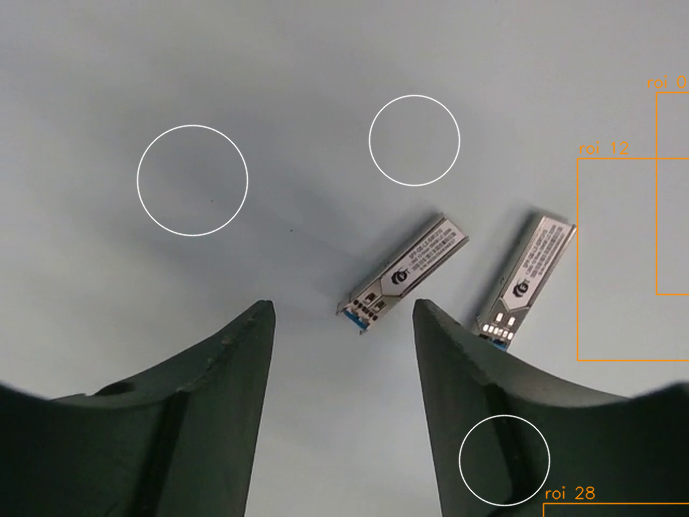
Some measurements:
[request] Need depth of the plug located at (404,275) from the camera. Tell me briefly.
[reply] 15.7 cm.
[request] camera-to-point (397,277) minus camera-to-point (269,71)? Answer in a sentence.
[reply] The gap is 2.3 cm.
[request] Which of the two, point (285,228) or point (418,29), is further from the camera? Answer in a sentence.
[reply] Point (285,228) is the more distant one.
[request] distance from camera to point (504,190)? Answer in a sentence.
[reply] The camera is 14.4 cm from point (504,190).
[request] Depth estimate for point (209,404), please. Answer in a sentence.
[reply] Its depth is about 8.3 cm.
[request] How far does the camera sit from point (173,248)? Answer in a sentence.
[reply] That's 16.9 cm.
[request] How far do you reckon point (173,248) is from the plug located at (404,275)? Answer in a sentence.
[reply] My estimate is 9.3 cm.
